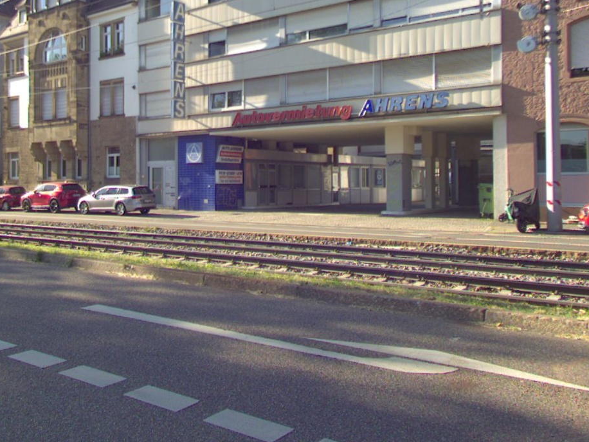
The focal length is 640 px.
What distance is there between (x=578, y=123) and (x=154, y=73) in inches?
827

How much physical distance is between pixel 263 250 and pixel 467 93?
14.7 meters

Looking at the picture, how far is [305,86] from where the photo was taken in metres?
30.0

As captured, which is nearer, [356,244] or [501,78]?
[356,244]

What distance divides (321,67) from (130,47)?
12.9 m

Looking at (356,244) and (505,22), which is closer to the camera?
(356,244)

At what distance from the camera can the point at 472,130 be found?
32.1 m

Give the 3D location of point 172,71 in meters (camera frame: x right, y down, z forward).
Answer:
(-6.31, -7.55, 32.42)

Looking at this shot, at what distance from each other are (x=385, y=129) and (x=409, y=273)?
67.3ft

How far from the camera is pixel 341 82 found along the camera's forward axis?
29.1m

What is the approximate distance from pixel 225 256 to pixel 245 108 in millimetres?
19783

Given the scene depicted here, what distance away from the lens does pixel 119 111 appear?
3689 centimetres

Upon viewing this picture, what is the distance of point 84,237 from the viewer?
17.8m

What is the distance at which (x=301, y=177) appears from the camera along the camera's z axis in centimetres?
4057

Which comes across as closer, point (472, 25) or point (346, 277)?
point (346, 277)

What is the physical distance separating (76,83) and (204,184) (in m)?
11.3

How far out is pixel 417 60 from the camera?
2722cm

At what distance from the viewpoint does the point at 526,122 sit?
25.1 metres

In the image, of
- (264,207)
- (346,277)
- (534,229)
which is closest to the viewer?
(346,277)

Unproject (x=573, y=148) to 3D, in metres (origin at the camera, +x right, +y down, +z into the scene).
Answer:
(12.40, -3.25, 31.50)

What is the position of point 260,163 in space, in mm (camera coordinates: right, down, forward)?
(-1942, -3186, 36421)

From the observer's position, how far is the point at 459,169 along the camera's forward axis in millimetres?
45152

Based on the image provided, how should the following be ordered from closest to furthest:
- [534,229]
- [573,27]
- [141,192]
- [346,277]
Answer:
[346,277] < [534,229] < [573,27] < [141,192]
